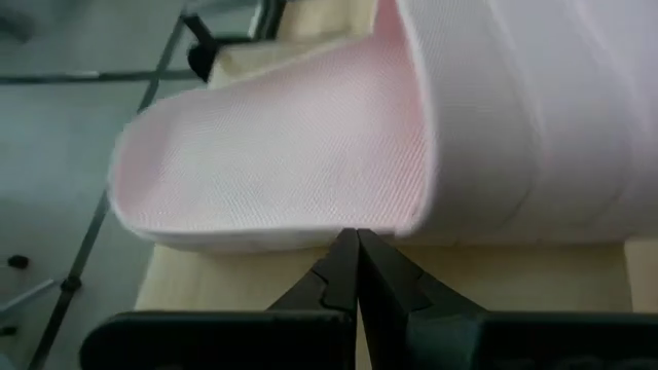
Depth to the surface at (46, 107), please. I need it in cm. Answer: Somewhere near 204.0 centimetres.
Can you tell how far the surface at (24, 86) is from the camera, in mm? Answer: About 2198 millimetres.
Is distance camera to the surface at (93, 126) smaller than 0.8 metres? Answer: No
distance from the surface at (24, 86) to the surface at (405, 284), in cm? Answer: roughly 304.6 centimetres
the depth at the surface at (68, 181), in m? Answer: 1.728 metres or so.
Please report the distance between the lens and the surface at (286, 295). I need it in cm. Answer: The depth is 6.2 centimetres.
